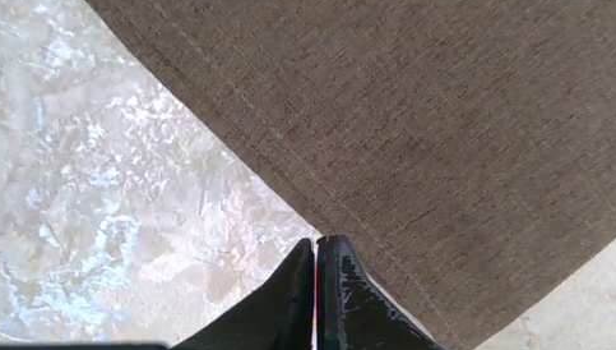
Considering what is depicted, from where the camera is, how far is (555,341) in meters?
0.228

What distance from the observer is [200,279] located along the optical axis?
0.204 metres

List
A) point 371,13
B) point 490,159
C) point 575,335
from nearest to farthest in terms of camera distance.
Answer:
point 371,13, point 490,159, point 575,335

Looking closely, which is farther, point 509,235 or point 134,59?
point 509,235

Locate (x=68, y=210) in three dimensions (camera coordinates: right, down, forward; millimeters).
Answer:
(-80, 12, 190)

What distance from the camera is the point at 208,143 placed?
0.184m

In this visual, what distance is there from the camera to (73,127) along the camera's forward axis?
179mm

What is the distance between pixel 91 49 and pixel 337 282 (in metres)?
0.110

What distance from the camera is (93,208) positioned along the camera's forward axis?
0.191 meters

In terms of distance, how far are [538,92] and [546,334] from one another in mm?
107

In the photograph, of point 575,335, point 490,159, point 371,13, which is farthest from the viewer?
point 575,335

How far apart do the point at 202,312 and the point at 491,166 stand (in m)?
0.120

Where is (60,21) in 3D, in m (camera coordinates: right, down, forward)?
(-0.073, -0.046, 0.166)

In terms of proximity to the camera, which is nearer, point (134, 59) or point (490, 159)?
point (134, 59)

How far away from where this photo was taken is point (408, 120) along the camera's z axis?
0.186 meters

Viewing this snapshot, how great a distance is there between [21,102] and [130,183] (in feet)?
0.134

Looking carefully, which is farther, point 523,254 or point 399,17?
point 523,254

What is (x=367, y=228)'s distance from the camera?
7.90 inches

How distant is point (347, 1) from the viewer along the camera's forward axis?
169 millimetres

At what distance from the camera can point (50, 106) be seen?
176 mm

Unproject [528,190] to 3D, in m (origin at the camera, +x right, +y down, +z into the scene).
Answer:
(0.082, 0.006, 0.198)

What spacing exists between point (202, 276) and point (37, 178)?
6.4 cm

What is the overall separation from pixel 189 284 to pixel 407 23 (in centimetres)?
12.0
